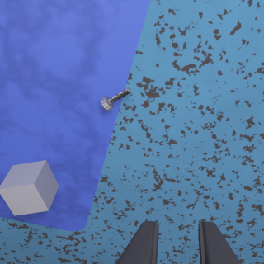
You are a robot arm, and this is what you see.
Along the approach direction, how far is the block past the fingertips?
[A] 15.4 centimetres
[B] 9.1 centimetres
B
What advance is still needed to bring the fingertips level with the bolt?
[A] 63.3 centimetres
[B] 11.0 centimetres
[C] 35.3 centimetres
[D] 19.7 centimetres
B
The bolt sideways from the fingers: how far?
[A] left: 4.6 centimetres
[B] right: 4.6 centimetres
A
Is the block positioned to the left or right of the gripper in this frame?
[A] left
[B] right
A
